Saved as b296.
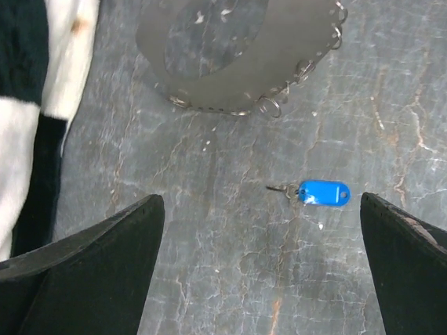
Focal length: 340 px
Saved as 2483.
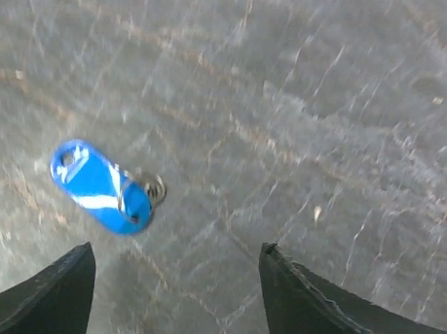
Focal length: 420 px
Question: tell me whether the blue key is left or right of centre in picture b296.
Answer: Right.

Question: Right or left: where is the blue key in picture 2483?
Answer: Left.

